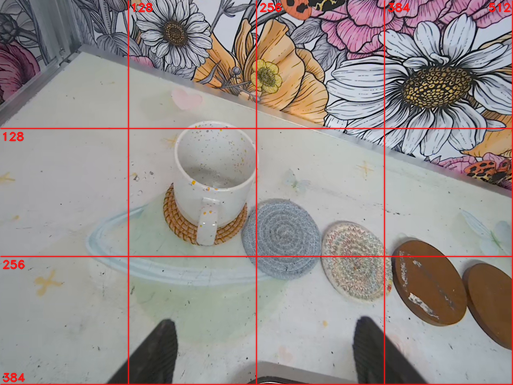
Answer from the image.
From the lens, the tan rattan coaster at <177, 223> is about 0.340 meters away.
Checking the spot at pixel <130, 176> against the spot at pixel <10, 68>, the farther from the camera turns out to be the spot at pixel <10, 68>.
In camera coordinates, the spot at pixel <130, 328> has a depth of 0.281 meters.
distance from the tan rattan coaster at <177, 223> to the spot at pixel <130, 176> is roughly 0.093 meters
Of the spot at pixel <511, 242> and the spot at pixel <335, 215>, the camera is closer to the spot at pixel <335, 215>.
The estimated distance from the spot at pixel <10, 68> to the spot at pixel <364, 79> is 0.564 meters.
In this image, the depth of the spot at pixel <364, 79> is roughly 0.458 meters.
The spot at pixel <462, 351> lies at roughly 0.347 meters from the camera.
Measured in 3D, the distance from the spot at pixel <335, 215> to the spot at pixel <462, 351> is 0.221 meters.
